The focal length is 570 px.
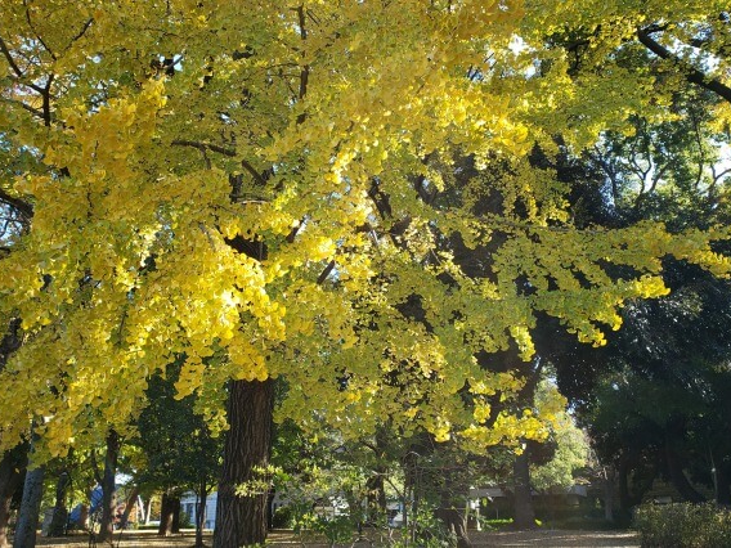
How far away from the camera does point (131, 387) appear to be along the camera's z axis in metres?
3.23

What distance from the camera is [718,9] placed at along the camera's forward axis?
24.8 ft

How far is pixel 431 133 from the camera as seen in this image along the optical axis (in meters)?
3.90

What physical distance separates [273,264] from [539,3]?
476 centimetres

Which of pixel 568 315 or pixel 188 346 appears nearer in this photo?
pixel 188 346

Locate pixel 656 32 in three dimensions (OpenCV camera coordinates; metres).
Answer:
(5.39, -4.46, 10.37)

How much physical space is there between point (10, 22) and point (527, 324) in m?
5.20

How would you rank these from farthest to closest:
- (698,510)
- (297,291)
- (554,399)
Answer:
1. (698,510)
2. (554,399)
3. (297,291)

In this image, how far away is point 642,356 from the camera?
15211 mm

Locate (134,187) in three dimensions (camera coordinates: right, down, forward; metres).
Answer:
(-1.25, -0.47, 3.07)

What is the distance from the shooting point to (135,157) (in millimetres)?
3632

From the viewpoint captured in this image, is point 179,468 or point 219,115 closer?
point 219,115

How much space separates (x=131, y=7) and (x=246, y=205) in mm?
2125

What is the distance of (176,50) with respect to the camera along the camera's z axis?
489cm

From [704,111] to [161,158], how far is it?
576 inches

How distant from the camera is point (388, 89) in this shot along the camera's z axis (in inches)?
111

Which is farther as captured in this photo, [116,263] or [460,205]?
[460,205]

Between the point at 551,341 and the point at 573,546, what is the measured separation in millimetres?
5929

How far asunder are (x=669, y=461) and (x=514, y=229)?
2245 centimetres

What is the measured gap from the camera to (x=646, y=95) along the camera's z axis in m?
7.71

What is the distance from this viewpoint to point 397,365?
22.6 ft

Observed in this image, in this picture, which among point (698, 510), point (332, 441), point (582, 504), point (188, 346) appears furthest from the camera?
point (582, 504)

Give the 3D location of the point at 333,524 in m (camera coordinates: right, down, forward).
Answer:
(-0.26, 2.10, 4.73)
